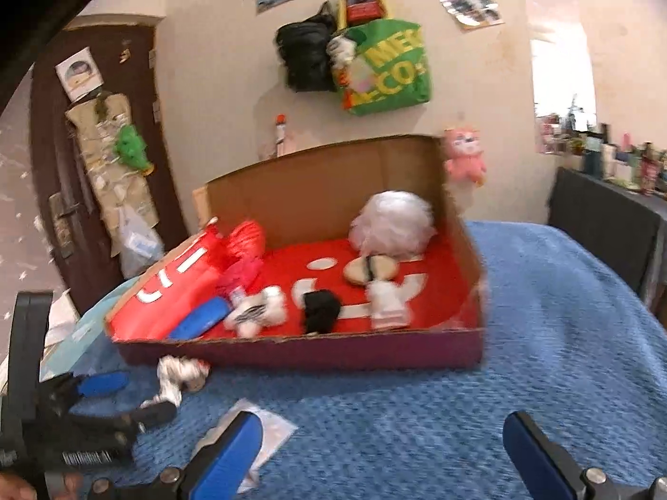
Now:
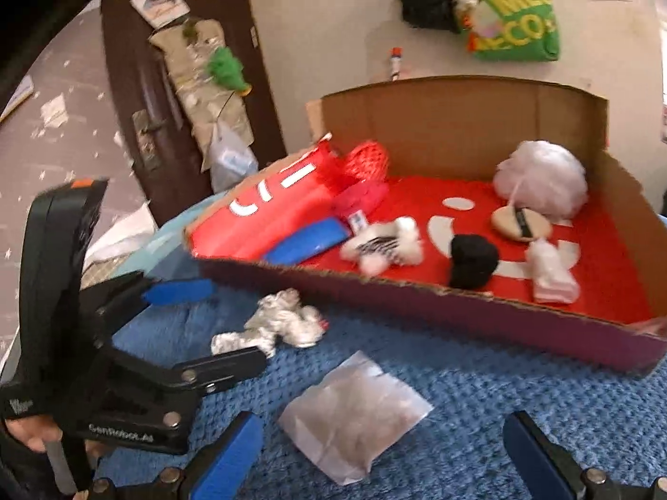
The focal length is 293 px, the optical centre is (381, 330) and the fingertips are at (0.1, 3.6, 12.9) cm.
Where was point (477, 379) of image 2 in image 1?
[329, 400]
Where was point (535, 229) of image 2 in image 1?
[380, 271]
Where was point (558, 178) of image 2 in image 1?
[399, 221]
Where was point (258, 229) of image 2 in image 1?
[162, 312]
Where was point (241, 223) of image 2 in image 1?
[148, 309]
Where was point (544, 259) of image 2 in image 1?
[379, 296]
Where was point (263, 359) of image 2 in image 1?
[173, 413]
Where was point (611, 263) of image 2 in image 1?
[448, 282]
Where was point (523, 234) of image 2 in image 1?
[369, 279]
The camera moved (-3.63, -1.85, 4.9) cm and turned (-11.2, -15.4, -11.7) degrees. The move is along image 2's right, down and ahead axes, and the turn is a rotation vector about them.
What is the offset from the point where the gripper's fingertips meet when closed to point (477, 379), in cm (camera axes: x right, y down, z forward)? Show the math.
Match in image 1: (329, 400)
Lens distortion: too large to triangulate
Depth by eye ≈ 13.9 cm
Right of the camera ≈ 4.8 cm
Down from the camera ≈ 2.4 cm
From the fingertips = (right, down, depth) - fingertips = (4.8, 2.4, 13.9) - (0.1, 3.6, 12.9) = (4.7, -1.2, 1.0) cm
Between the fingers? maybe
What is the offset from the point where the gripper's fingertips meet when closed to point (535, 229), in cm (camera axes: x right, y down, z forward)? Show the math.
Match in image 1: (380, 271)
Lens distortion: too large to triangulate
Depth by eye ≈ 20.1 cm
Right of the camera ≈ 12.4 cm
Down from the camera ≈ -8.2 cm
From the fingertips = (right, down, depth) - fingertips = (12.4, -8.2, 20.1) - (0.1, 3.6, 12.9) = (12.3, -11.8, 7.2) cm
Between the fingers? no
